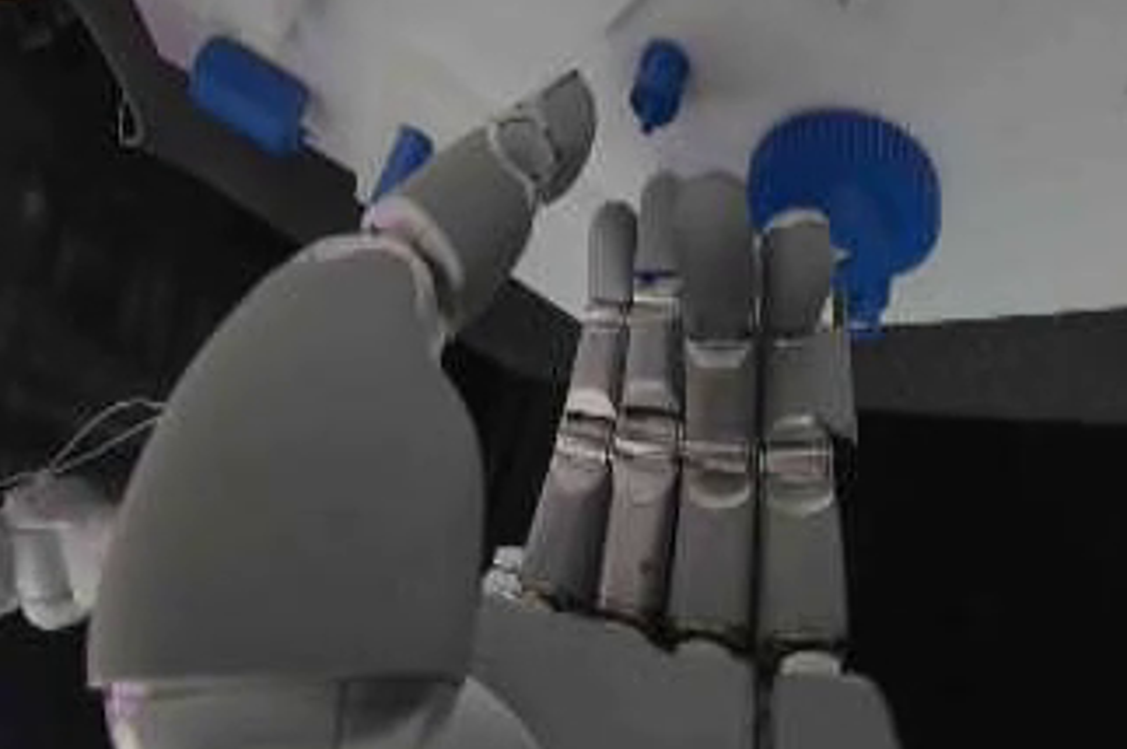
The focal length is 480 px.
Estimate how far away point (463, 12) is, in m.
0.138
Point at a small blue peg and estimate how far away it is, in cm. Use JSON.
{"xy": [659, 82], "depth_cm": 11.3}
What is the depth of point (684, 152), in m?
0.150
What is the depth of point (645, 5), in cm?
10.9
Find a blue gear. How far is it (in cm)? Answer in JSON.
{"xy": [841, 204], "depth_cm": 10.8}
